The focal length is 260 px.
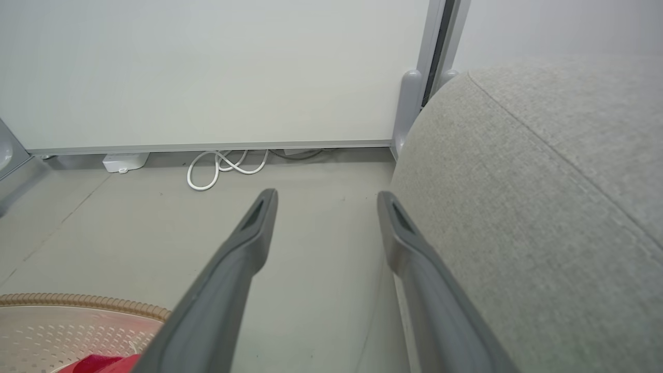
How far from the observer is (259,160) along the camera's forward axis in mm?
683

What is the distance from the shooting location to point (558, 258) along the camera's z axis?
10.2cm

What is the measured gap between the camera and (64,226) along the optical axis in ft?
1.687

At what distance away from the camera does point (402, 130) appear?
58.9 centimetres

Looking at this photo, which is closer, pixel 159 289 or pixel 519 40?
pixel 159 289

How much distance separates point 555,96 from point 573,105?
1.6 cm

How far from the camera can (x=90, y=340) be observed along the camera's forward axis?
0.937 ft

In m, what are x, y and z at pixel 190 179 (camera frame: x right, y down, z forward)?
(-0.344, -0.014, 0.627)

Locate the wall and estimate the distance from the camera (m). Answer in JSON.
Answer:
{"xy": [207, 68], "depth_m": 0.492}

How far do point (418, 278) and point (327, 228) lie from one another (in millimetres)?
451

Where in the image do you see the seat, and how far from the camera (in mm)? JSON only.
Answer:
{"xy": [544, 206], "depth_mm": 116}

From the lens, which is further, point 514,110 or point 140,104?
point 140,104

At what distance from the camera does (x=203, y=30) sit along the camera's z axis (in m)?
0.450

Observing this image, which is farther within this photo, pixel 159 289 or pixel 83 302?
pixel 159 289

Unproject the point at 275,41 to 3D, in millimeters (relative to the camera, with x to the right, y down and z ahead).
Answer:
(-100, -267, 465)

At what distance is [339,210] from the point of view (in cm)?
55.0

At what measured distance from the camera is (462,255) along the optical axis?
0.156 metres

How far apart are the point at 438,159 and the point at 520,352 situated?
0.137m

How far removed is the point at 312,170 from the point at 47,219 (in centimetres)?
60.1
